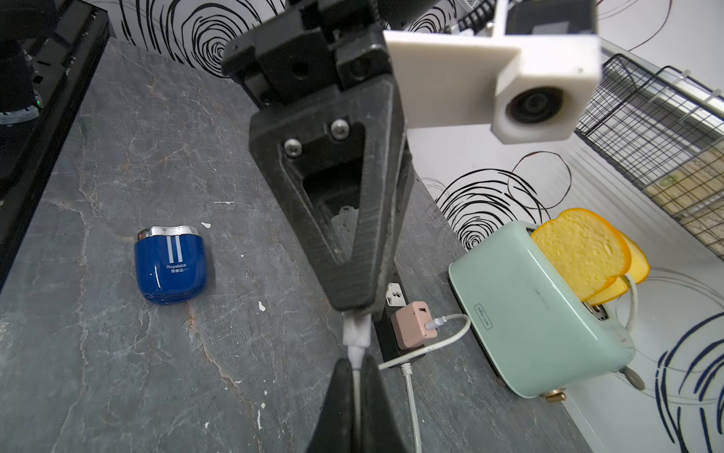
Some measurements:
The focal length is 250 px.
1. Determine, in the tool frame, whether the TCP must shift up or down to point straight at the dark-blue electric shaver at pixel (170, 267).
down
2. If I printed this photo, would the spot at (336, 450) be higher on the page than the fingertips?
no
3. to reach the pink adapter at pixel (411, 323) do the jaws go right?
yes
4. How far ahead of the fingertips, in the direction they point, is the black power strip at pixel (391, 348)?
15.7 cm
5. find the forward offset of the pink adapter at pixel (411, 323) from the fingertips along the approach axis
15.5 cm
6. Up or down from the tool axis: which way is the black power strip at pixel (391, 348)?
down
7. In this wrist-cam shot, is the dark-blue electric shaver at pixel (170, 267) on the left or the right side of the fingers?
left
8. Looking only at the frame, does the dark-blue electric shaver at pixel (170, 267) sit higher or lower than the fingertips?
higher
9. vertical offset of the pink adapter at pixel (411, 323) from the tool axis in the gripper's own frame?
13.9 cm down
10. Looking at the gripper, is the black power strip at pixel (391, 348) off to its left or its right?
right
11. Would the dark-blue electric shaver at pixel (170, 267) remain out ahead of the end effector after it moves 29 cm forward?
no
